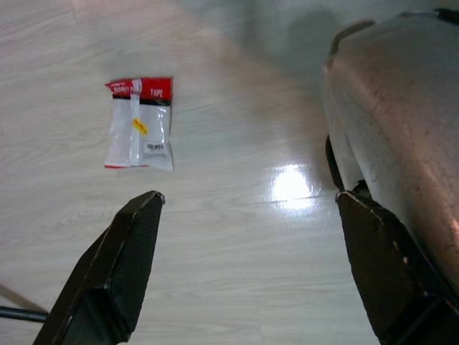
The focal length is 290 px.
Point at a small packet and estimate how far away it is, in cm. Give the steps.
Pixel: (142, 100)
Edge pixels: (139, 78), (139, 166)
Span in the image = 166 - 78 = 88 px
Real span ≈ 15.5 cm
Distance = focal length × real span / span in the image = 290 × 15.5 / 88 = 51.1 cm
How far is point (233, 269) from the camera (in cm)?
57.0
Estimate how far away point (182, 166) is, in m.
0.53
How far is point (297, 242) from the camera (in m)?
0.54
